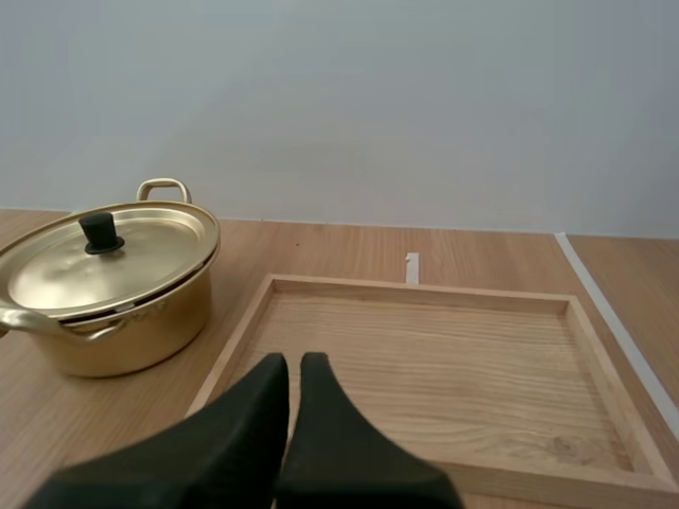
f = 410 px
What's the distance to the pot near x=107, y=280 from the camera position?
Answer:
approx. 282mm
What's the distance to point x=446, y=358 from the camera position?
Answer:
approx. 297mm
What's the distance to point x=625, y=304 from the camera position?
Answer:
approx. 355mm
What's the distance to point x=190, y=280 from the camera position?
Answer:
approx. 289mm
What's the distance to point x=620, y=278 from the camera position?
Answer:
approx. 387mm
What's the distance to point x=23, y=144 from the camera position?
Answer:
approx. 518mm
